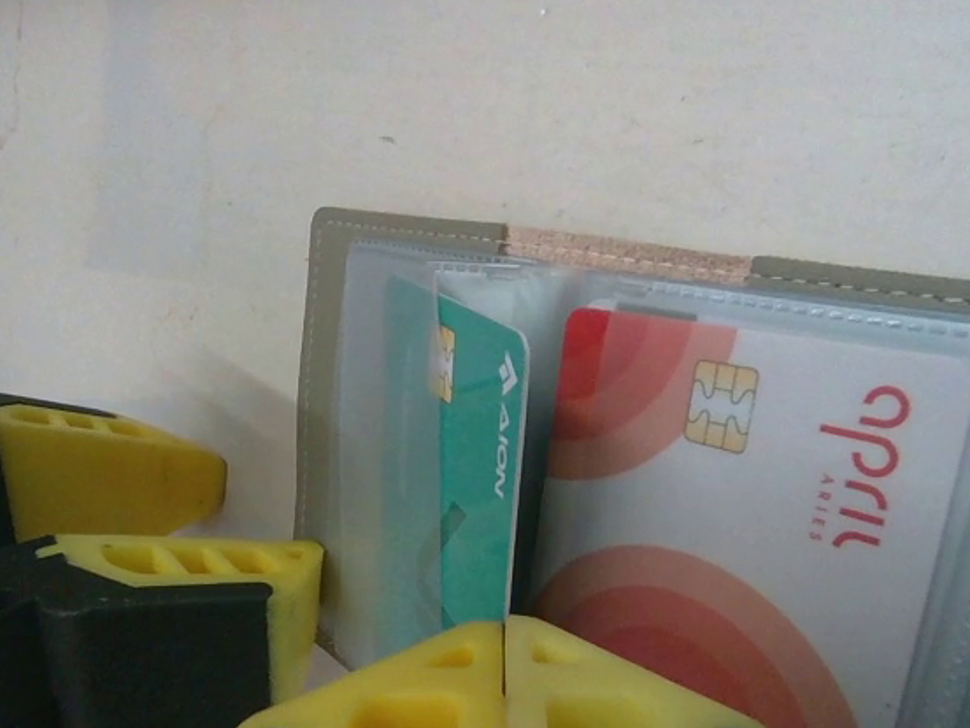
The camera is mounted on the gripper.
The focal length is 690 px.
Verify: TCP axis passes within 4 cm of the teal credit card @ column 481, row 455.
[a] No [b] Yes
[b] Yes
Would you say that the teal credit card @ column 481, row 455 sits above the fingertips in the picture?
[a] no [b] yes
[b] yes
